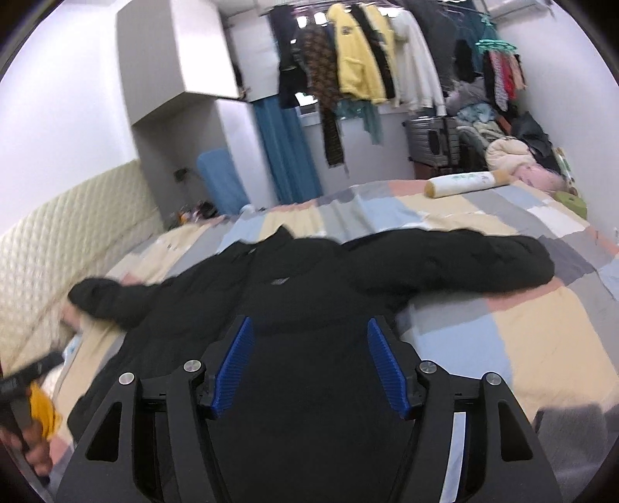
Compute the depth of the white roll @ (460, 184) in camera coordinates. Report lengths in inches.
27.2 in

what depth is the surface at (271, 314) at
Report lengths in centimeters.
38.3 cm

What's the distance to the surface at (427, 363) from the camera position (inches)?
2.9 in

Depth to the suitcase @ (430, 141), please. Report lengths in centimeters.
150.2 cm

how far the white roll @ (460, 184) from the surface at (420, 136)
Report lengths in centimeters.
126.6 cm

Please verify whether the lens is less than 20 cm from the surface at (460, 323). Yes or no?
No

